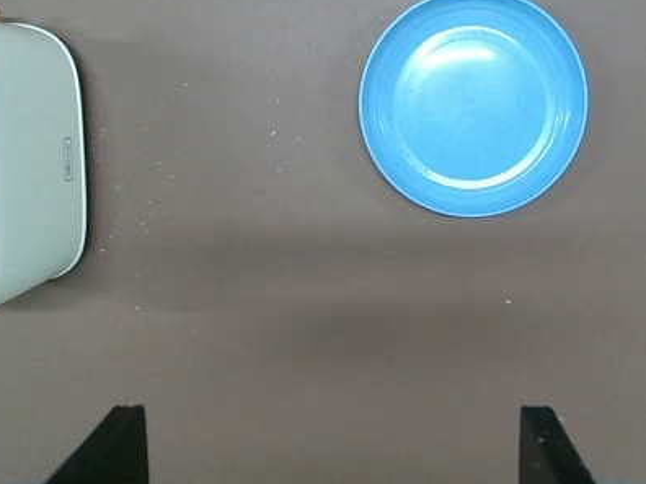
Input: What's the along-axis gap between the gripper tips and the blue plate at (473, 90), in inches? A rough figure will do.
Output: 16 in.
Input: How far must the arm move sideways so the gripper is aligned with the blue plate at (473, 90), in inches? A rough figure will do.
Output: 4 in right.
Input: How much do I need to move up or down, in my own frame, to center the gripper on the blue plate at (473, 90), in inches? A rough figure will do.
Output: 4 in up.
